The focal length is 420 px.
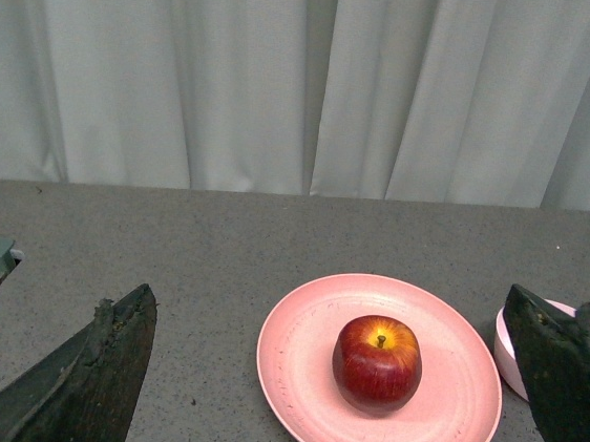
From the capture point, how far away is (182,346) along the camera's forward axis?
1.418 ft

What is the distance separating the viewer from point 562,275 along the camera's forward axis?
0.58 meters

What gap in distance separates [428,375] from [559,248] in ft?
1.18

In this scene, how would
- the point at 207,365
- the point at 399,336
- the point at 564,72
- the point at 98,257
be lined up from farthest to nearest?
the point at 564,72 → the point at 98,257 → the point at 207,365 → the point at 399,336

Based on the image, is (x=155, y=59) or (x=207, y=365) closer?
(x=207, y=365)

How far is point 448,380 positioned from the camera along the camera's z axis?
410mm

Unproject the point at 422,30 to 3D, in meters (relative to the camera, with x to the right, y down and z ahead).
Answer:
(0.175, -0.261, 0.576)

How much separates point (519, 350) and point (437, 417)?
1.087 feet

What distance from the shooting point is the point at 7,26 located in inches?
22.69

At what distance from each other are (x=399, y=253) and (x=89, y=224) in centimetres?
45.0

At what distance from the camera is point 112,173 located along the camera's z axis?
2.288 feet

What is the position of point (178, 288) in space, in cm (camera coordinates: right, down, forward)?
(-14.1, 8.1, 50.5)

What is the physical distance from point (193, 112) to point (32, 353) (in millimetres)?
397

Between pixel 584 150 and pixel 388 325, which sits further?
pixel 584 150

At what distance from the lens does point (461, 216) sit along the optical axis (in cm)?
68.6

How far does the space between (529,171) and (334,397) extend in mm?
520

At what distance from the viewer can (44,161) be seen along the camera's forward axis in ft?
2.28

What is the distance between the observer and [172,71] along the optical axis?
601 mm

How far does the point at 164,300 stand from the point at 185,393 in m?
0.13

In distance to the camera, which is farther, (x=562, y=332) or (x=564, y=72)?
(x=564, y=72)

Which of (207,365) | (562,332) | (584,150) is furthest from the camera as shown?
(584,150)

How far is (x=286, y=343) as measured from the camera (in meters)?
0.43

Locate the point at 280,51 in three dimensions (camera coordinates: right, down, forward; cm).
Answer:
(-2.0, -23.4, 58.0)
